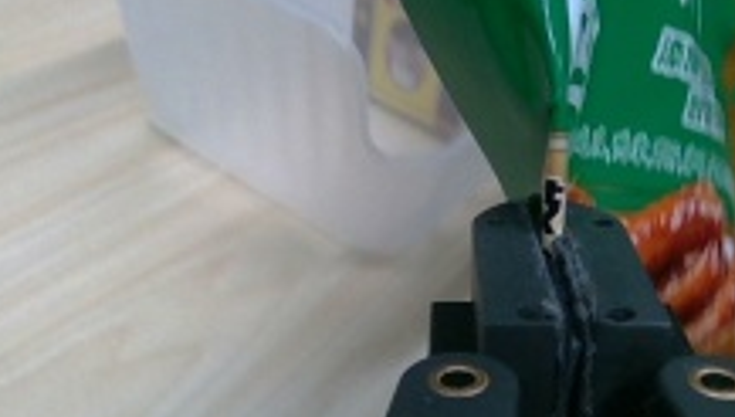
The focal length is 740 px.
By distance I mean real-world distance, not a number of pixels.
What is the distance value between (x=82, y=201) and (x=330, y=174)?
91 mm

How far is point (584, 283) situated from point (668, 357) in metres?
0.01

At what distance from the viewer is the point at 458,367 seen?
0.07 m

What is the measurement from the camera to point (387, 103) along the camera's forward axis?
12.76 inches

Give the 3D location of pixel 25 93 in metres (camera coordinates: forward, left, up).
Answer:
(0.318, 0.135, 0.046)

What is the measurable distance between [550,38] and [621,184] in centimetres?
3.2

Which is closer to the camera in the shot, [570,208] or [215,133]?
[570,208]

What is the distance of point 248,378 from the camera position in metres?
0.23

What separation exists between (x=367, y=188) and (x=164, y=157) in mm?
96

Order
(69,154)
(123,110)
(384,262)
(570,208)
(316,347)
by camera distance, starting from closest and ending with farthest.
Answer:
(570,208) < (316,347) < (384,262) < (69,154) < (123,110)

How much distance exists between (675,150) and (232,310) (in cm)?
16.0

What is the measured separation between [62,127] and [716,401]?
286mm

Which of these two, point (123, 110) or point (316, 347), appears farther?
point (123, 110)

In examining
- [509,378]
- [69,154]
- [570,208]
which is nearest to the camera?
[509,378]

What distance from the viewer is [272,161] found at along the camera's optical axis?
0.26 metres

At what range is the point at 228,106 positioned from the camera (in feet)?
0.86

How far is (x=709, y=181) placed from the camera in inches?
5.13

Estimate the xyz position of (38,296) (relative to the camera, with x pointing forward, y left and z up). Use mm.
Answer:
(242, 99, -27)

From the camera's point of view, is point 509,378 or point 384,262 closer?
point 509,378

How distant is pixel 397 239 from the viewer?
0.26m

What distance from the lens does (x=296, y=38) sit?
0.719ft

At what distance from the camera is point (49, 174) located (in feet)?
0.93

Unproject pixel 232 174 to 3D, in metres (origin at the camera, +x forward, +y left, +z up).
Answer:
(0.290, 0.050, 0.013)
